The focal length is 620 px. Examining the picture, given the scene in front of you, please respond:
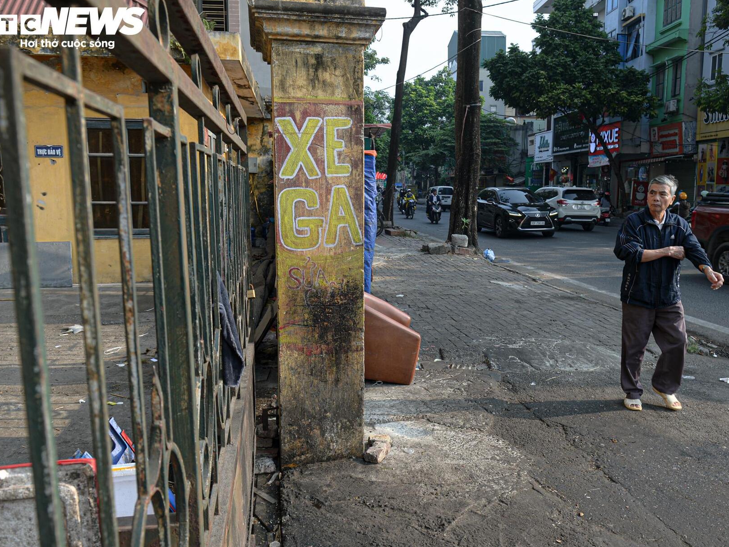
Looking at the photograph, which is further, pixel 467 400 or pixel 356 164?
pixel 467 400

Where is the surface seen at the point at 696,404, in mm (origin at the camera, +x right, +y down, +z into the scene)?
(2480, 980, 4561)

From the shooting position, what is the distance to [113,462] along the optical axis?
262 centimetres

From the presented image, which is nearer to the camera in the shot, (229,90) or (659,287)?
(229,90)

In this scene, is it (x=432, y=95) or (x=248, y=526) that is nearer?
(x=248, y=526)

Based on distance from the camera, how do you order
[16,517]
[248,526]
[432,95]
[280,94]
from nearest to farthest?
[16,517] < [248,526] < [280,94] < [432,95]

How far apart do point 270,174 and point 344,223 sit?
7478 millimetres

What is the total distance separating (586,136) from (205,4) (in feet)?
78.0

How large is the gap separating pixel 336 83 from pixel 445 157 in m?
47.3

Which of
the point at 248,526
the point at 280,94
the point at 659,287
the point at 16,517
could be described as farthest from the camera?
the point at 659,287

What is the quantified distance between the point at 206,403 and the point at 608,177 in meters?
32.7

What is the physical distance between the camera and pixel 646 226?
4.40 m

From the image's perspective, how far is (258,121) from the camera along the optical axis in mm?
11028

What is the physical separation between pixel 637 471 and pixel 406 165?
6420cm

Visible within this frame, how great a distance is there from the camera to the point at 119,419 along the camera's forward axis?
3.82 m

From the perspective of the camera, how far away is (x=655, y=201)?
14.2ft

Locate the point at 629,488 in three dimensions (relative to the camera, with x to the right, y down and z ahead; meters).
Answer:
(1.44, 1.17, 3.34)

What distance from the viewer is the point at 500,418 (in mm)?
4308

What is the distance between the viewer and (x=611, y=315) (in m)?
7.57

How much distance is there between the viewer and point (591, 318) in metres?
7.34

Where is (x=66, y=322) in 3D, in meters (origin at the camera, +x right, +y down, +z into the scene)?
(-3.16, 0.52, 6.70)

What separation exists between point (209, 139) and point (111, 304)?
5.77 m

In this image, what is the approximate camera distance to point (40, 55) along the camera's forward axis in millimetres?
8013
